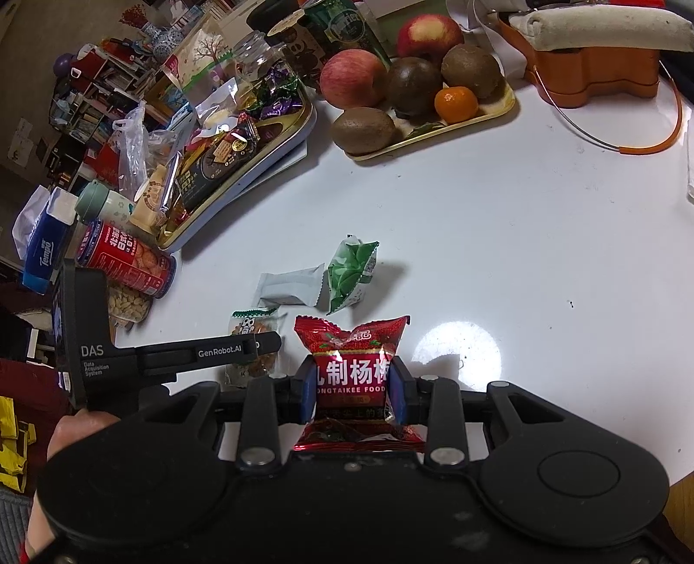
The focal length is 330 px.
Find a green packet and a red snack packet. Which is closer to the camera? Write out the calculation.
Green packet: at (350, 269), depth ≈ 24.8 cm
Red snack packet: at (352, 361), depth ≈ 13.1 cm
Compare the depths: 13.1 < 24.8
Closer to the camera: red snack packet
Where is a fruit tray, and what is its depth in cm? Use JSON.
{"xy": [502, 100], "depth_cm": 25.9}
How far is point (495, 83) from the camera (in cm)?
24.9
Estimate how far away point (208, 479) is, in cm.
4.6
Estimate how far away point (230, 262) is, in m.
0.38
